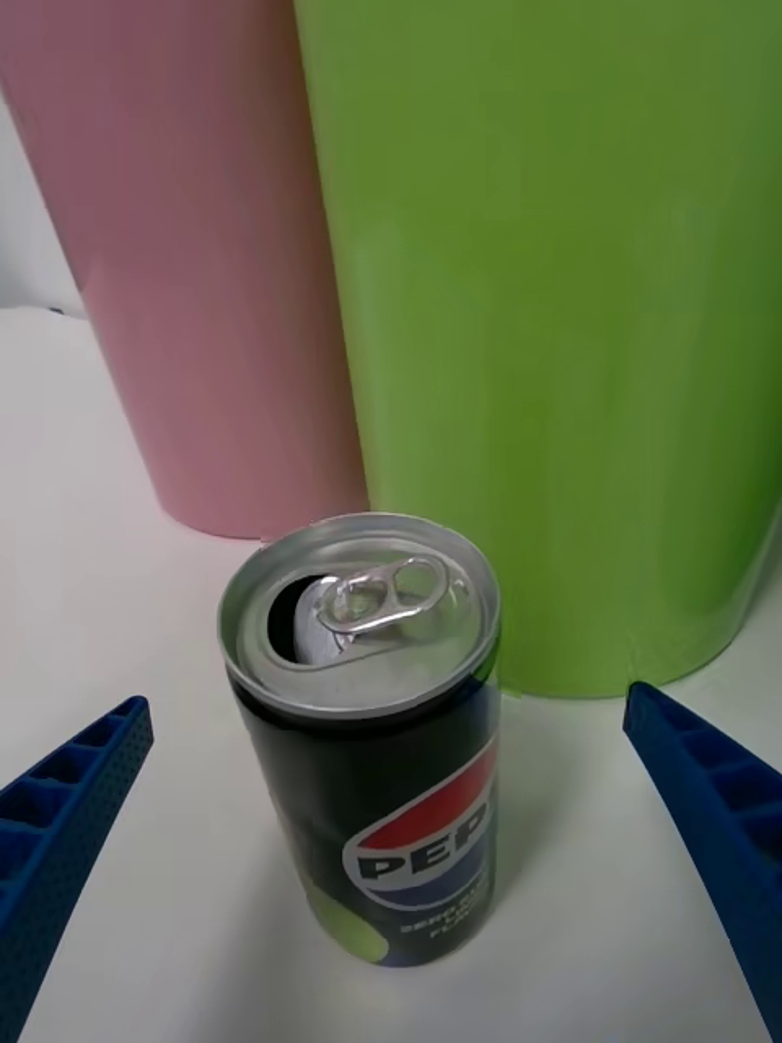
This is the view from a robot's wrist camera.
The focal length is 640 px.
- the can measured width: 1.8 inches.
- estimated depth of the can: 4.0 inches.
